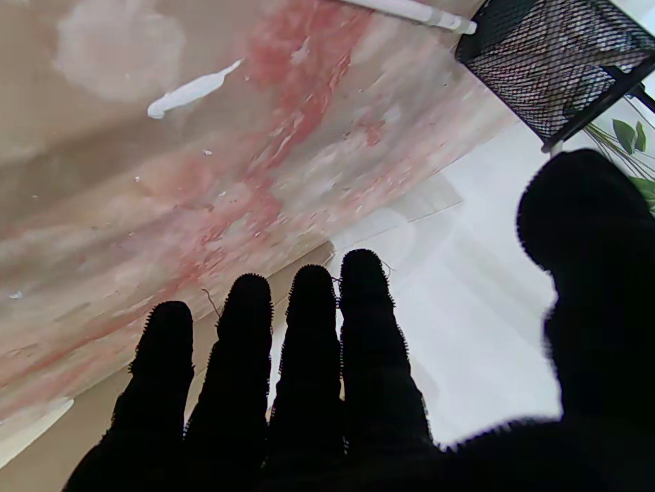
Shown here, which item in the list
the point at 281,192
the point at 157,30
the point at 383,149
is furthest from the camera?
the point at 383,149

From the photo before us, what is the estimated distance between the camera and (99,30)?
0.372 ft

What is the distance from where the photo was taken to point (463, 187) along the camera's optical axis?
0.65 meters

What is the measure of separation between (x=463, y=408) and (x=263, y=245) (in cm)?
35.5

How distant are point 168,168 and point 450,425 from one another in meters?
0.48

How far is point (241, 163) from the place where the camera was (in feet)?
0.76

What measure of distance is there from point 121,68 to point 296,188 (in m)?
0.19

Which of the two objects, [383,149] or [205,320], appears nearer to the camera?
[383,149]

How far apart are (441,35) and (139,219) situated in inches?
9.02

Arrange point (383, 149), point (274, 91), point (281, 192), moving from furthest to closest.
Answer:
point (383, 149), point (281, 192), point (274, 91)

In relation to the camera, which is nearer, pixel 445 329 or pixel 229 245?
pixel 229 245

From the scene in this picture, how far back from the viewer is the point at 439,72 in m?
0.30

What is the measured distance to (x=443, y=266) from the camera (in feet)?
1.92

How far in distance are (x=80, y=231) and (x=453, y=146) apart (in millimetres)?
494

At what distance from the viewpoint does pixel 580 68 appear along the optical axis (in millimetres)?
242

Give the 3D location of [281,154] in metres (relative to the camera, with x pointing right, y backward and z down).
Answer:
(-0.032, -0.253, -0.062)

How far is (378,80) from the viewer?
0.25 meters

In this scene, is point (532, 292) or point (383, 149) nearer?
point (383, 149)

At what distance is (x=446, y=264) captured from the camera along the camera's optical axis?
587 millimetres

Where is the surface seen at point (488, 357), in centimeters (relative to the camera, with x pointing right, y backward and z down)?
(23.1, -54.8, 16.0)

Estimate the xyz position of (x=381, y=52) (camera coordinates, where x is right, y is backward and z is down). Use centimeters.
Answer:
(3.2, -22.5, -11.6)

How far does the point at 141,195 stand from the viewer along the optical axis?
0.644 ft

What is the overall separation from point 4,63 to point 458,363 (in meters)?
0.56
